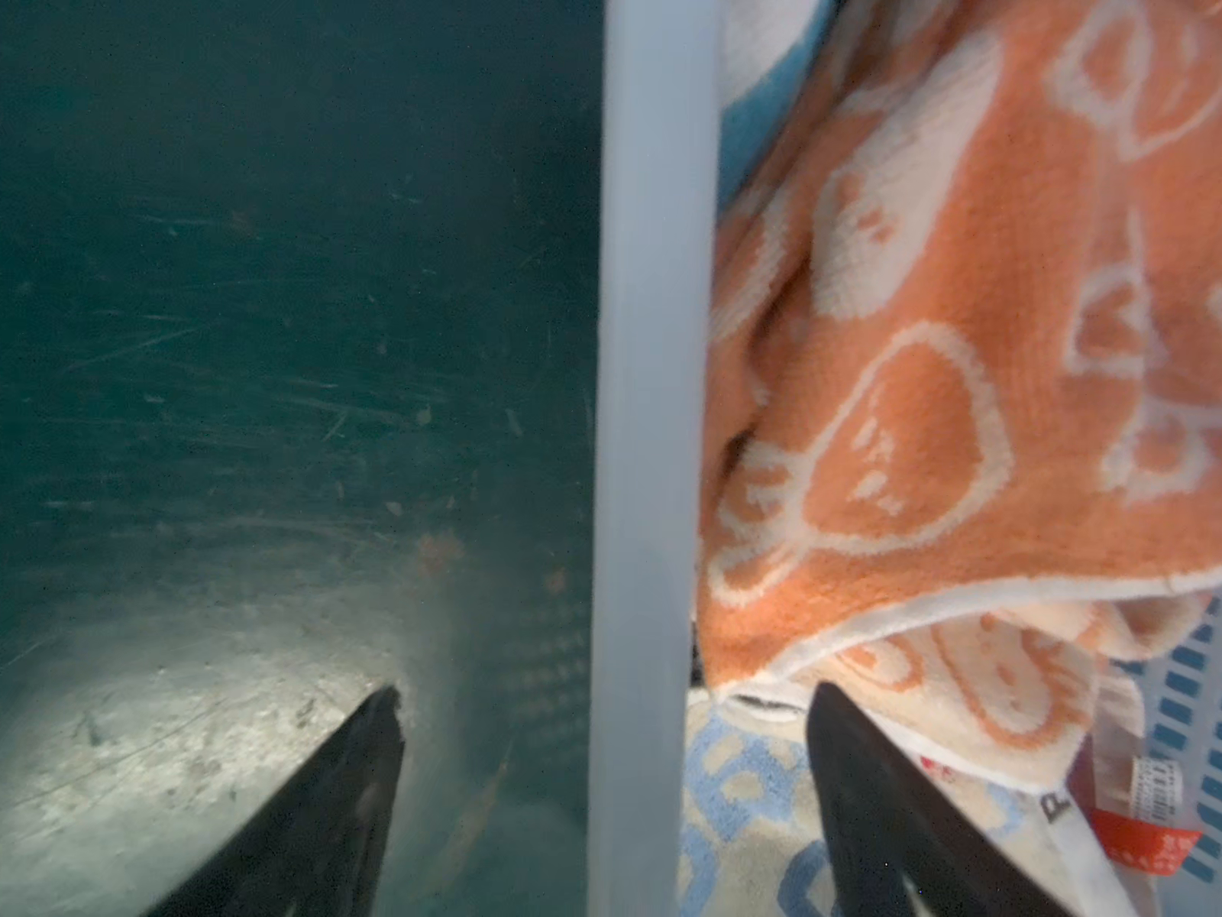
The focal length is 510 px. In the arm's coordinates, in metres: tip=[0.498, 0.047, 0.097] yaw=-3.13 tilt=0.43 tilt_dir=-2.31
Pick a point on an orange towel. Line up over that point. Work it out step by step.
Orange towel: pixel (1013, 418)
Where the gripper would land: (587, 717)
Gap right in the image ≈ 0.072 m
Gap up in the image ≈ 0.051 m
Image right, in the arm's axes = (cos(yaw), sin(yaw)) = (cos(-3.13), sin(-3.13)) = (-1.000, -0.012)
Image up, in the arm's axes = (-sin(yaw), cos(yaw)) = (0.012, -1.000)
Move = gap right × image right + gap up × image up = 0.072 × (-1.000, -0.012) + 0.051 × (0.012, -1.000) = (-0.071, -0.052) m
Goal = tip + move = (0.498, 0.047) + (-0.071, -0.052) = (0.427, -0.005) m
Distance to move = √((-0.071)² + (-0.052)²) = 0.088 m
Lined up before the move (within 0.02 m)? 0.088 ≥ 0.02, so no
